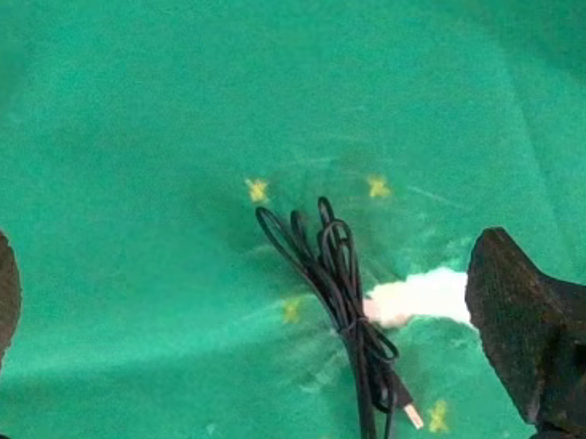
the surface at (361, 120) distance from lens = 411mm
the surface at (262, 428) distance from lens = 351mm
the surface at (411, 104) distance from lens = 419mm
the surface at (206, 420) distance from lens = 347mm
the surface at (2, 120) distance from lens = 374mm
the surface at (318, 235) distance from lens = 381mm
